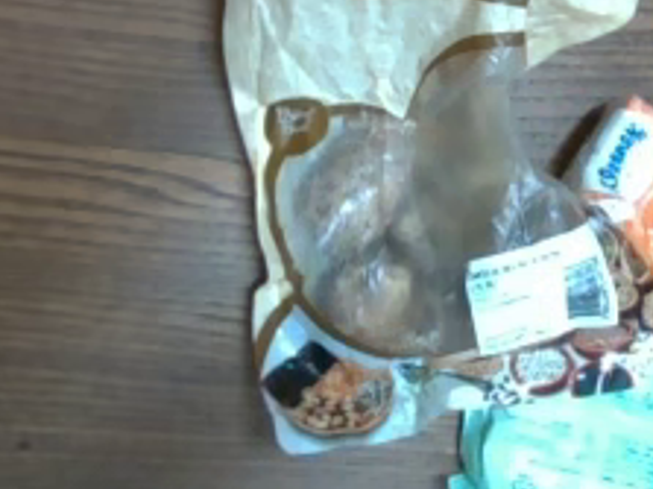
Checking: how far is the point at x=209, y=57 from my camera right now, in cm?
By my estimate, the point at x=209, y=57 is 34.4 cm from the camera.

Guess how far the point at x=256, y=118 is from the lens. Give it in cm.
From the viewpoint of this photo, the point at x=256, y=118 is 33.3 cm away.

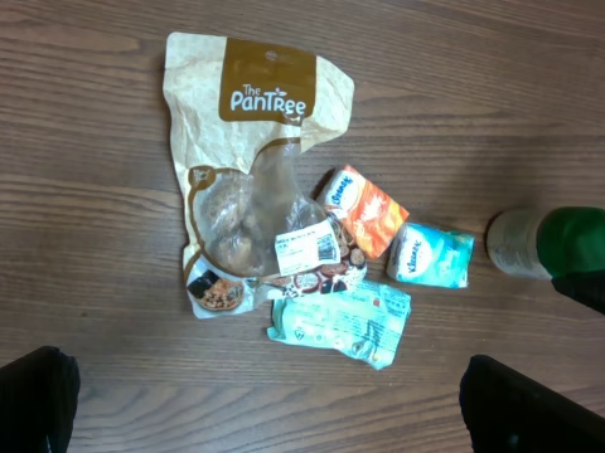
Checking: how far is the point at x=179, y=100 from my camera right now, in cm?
By my estimate, the point at x=179, y=100 is 29.0 cm from the camera.

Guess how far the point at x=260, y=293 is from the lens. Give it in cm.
From the viewpoint of this photo, the point at x=260, y=293 is 32.9 cm away.

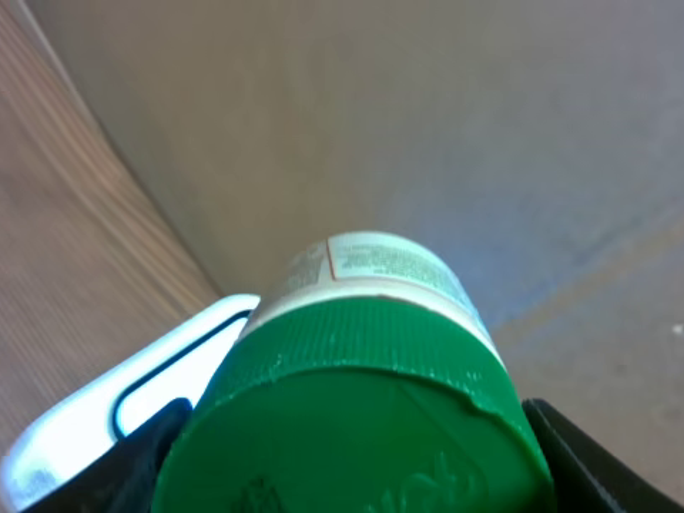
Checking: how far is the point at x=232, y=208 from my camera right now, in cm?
By my estimate, the point at x=232, y=208 is 32.1 cm from the camera.

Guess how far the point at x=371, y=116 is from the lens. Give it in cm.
From the viewpoint of this photo, the point at x=371, y=116 is 23.6 cm away.

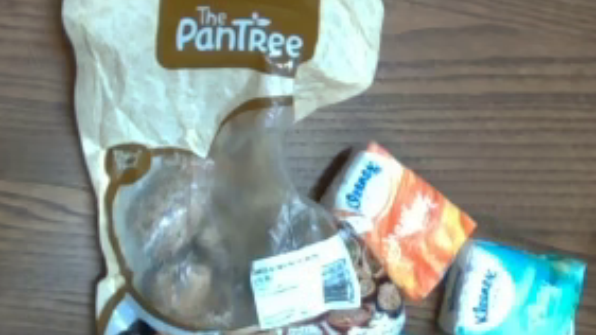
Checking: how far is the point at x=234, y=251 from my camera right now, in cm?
By my estimate, the point at x=234, y=251 is 30.7 cm from the camera.

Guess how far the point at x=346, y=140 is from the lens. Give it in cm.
From the viewpoint of this photo, the point at x=346, y=140 is 38.2 cm away.

